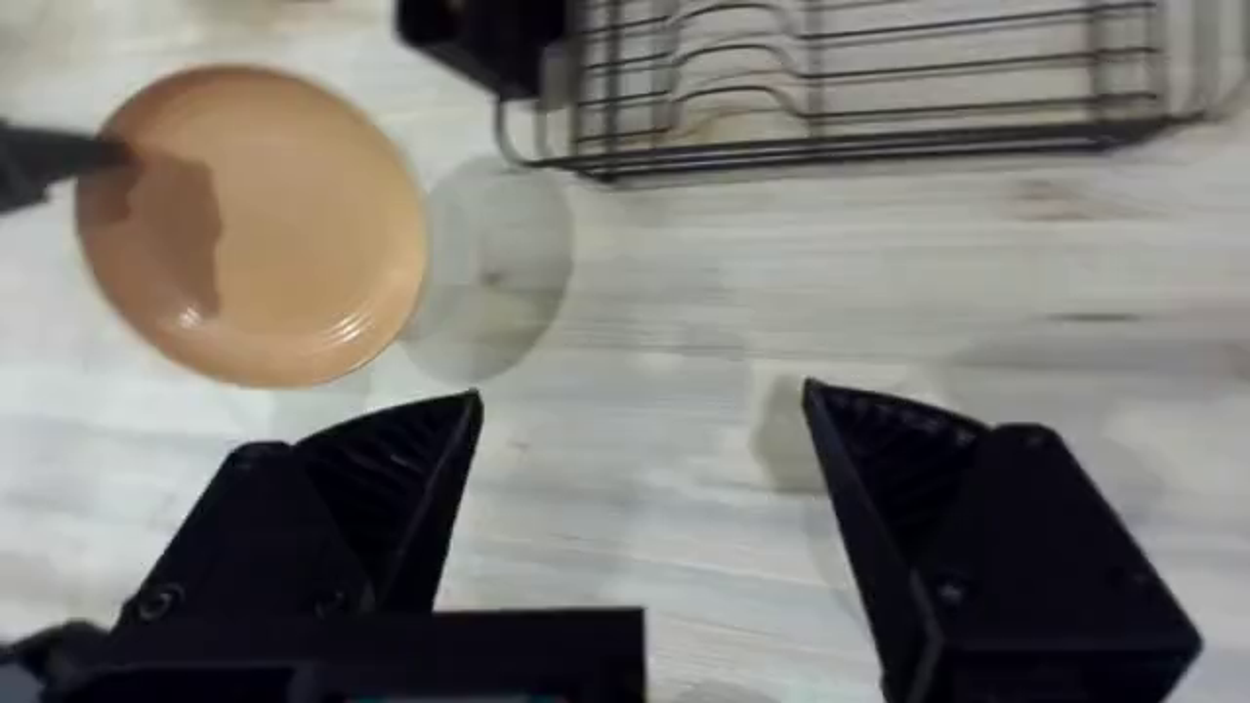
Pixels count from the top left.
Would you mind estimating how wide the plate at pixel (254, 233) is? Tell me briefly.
Width-wise, the plate at pixel (254, 233) comes in at 187 mm.

